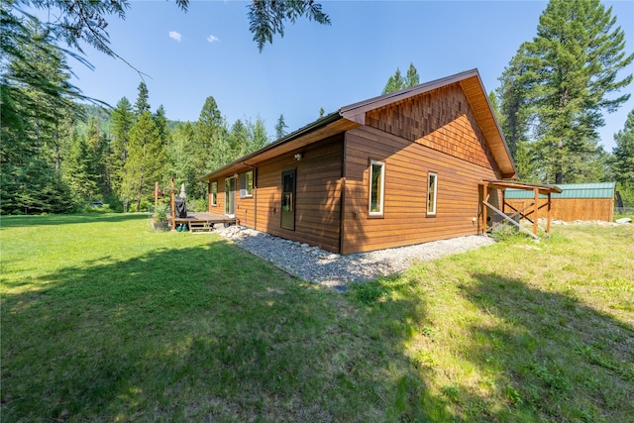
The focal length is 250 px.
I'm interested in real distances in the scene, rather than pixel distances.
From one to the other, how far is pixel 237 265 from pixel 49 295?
2647 millimetres

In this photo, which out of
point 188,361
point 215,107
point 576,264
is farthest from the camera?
point 215,107

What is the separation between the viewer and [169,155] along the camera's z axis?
25391mm

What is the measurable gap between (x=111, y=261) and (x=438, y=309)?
6.17 meters

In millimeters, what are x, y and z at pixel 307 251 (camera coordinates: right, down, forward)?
(-242, 1017, 6465)

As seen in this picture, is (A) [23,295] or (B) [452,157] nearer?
(A) [23,295]

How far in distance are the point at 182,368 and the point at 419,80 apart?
31.2m

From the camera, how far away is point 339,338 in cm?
274

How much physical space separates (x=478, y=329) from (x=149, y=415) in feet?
11.1

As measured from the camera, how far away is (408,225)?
24.6 ft

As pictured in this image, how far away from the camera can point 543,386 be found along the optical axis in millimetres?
2189

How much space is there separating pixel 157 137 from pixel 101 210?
863 centimetres

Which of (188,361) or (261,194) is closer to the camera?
(188,361)

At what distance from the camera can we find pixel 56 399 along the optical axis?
181 cm

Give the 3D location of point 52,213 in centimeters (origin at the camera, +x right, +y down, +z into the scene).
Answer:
(-1953, 15, 1862)

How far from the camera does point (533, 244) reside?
26.5ft

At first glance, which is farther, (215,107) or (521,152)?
(215,107)

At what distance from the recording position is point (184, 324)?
2.85m

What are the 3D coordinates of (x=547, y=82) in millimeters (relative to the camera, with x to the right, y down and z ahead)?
(19796, -11069, 21641)

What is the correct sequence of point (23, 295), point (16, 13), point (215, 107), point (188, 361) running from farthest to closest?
point (215, 107) > point (23, 295) > point (188, 361) > point (16, 13)

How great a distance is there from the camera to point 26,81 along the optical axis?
3.81 feet

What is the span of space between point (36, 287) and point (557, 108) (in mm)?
31435

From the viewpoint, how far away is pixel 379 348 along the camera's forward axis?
261 cm
